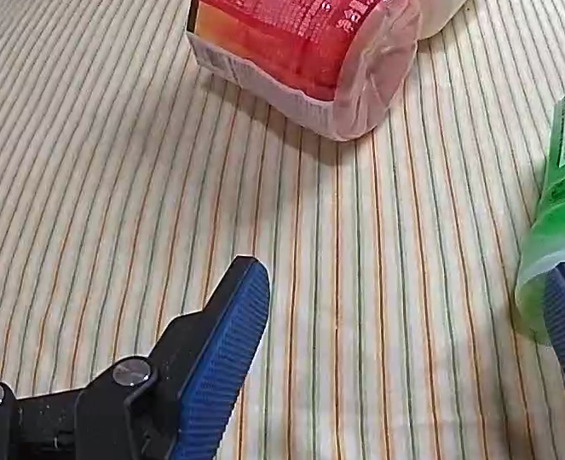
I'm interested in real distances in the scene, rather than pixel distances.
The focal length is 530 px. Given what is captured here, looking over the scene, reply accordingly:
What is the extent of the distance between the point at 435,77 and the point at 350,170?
0.282 ft

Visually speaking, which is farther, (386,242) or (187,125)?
(187,125)

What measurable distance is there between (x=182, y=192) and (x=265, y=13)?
0.303 feet

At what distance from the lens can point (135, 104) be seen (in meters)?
0.284

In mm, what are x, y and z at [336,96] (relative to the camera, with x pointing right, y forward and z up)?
(22, 215, 56)

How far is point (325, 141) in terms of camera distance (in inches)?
10.49

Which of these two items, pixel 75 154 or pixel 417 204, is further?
pixel 75 154

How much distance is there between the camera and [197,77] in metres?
0.295

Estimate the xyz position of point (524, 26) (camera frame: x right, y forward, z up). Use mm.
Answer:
(163, 311, 138)

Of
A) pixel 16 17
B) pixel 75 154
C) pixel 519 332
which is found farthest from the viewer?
pixel 16 17

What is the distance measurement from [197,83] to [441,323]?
187 mm

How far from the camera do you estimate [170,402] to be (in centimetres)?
7.8

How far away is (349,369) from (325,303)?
0.031 m

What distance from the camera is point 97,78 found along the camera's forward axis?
0.980 feet

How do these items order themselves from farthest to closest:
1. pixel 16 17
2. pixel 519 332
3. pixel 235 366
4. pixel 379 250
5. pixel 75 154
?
pixel 16 17, pixel 75 154, pixel 379 250, pixel 519 332, pixel 235 366

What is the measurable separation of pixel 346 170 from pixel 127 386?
19.3 centimetres

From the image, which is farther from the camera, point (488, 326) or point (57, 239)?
point (57, 239)

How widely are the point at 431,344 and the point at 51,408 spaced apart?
16.1cm

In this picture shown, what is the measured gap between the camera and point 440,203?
9.52 inches

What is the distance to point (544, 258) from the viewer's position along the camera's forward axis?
17.1cm

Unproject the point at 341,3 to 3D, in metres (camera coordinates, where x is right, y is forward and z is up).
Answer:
(0.022, 0.202, 0.093)

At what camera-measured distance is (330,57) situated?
8.11 inches

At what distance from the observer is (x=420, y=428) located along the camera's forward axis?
0.620 feet
